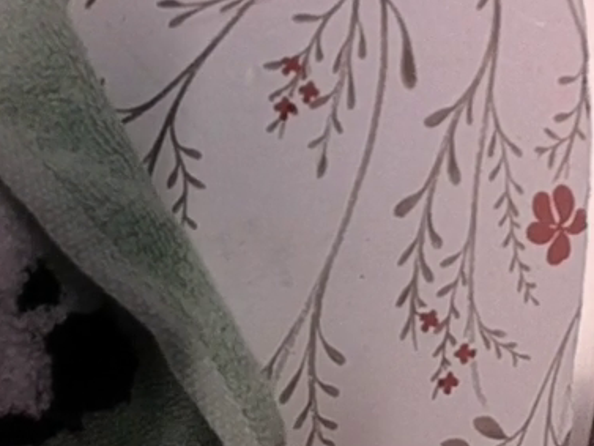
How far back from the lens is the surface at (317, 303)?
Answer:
About 0.104 m
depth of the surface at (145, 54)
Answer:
About 0.105 m
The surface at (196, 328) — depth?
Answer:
About 0.096 m
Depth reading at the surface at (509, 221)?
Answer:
About 0.103 m
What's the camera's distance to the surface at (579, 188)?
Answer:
About 0.102 m
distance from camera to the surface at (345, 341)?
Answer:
About 0.104 m
